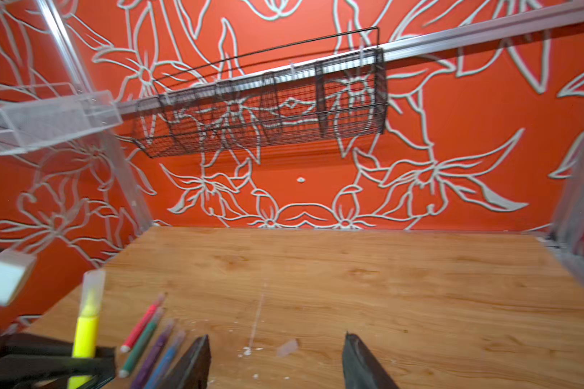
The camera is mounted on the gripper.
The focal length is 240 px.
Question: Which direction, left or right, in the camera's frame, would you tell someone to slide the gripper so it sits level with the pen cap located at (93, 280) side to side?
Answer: left

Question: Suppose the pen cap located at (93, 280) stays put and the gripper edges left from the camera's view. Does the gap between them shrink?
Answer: yes

